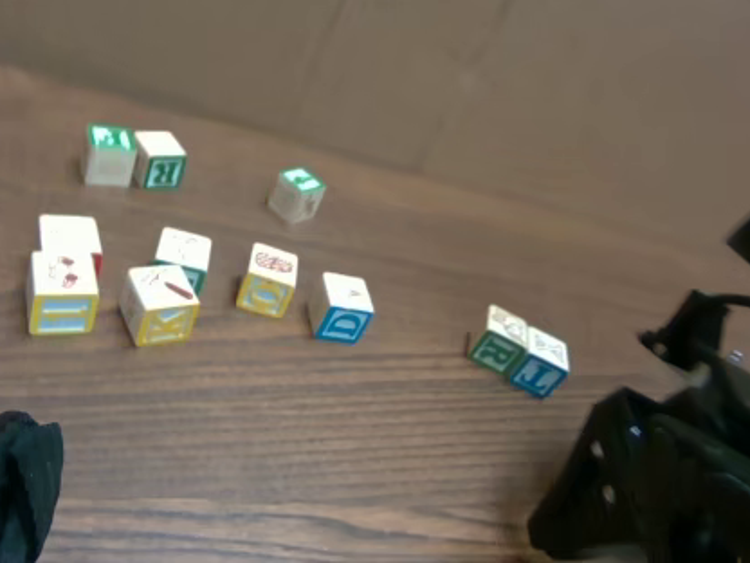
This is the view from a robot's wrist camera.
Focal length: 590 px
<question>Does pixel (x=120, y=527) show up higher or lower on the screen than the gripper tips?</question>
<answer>Lower.</answer>
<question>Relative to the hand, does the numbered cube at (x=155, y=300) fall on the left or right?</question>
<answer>Left.</answer>
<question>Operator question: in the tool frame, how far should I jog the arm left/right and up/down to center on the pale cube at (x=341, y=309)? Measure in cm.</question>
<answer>Right by 1.1 cm / down by 12.4 cm.</answer>
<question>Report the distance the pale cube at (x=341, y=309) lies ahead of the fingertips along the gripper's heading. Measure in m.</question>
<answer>0.233 m.</answer>
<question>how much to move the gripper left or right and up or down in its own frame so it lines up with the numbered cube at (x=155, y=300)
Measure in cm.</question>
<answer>Left by 8.7 cm / down by 8.9 cm.</answer>
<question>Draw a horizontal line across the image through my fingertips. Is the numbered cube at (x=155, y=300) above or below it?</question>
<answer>Above.</answer>
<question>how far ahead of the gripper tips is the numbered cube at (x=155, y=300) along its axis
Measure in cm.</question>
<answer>18.7 cm.</answer>
